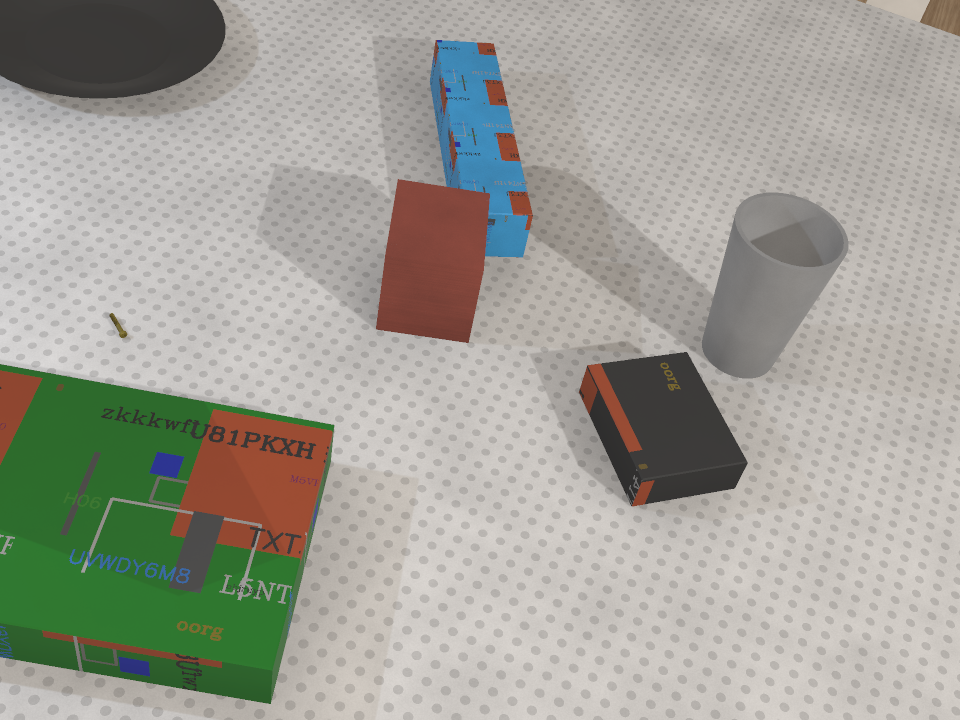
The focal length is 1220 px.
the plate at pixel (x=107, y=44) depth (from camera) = 934 mm.
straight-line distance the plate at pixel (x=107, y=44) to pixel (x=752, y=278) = 530 mm.
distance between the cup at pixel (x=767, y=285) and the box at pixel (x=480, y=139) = 246 mm.
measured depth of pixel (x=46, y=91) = 858 mm.
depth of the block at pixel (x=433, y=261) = 734 mm.
